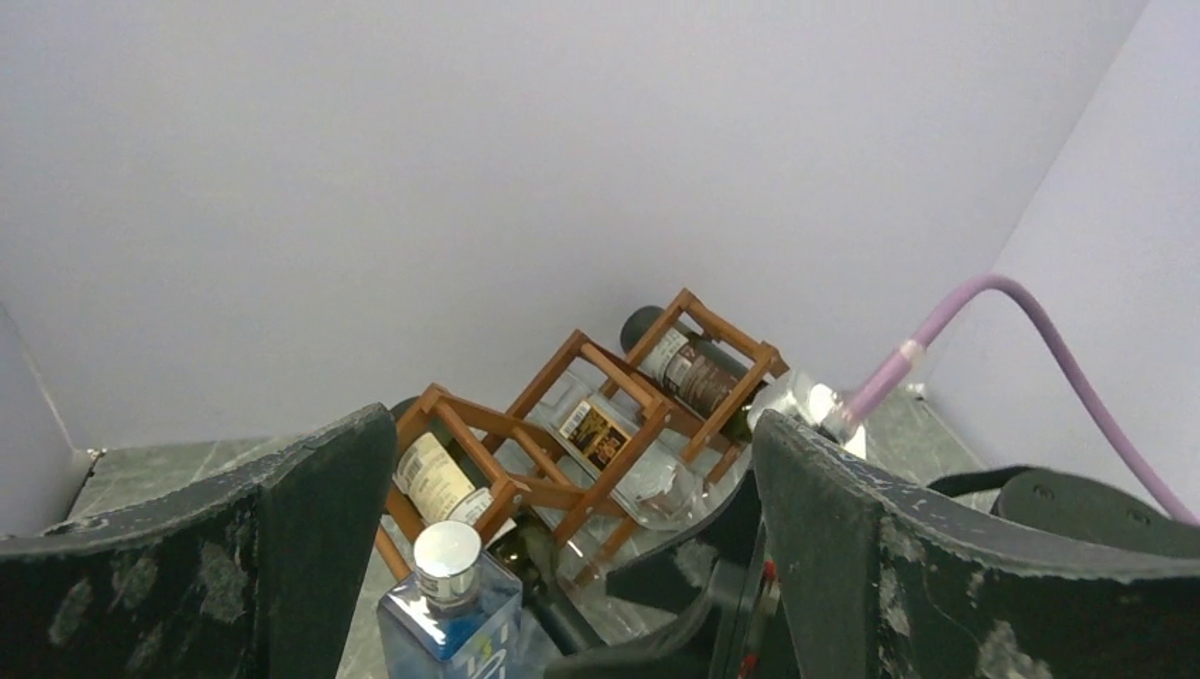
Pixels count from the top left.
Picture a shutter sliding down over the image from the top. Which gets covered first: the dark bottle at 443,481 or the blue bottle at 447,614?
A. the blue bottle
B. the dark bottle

B.

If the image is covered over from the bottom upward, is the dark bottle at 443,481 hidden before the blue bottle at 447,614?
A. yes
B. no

B.

